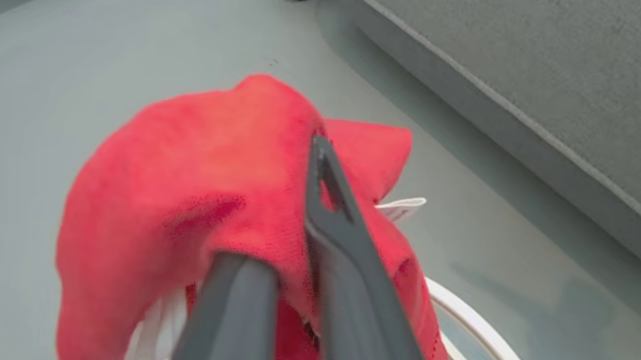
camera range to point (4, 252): 39.0cm
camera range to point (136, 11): 54.8cm
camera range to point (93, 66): 49.7cm
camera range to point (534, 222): 49.3cm
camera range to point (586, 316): 45.4cm
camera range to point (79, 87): 48.1cm
